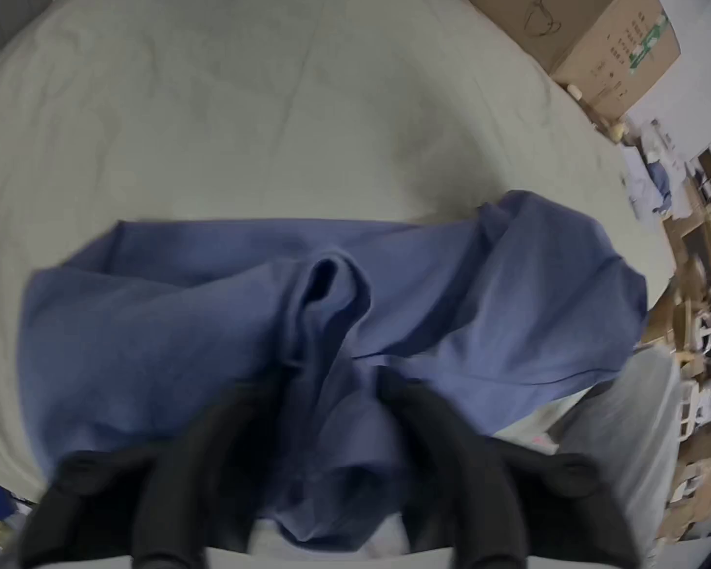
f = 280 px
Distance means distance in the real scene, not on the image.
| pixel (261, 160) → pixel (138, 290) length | 11.2 cm |
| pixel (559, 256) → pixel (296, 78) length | 24.9 cm |
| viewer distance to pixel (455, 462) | 5.8 cm |
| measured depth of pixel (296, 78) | 19.3 cm |
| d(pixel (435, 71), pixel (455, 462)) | 37.1 cm |
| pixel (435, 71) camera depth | 26.2 cm |
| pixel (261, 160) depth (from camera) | 16.2 cm |
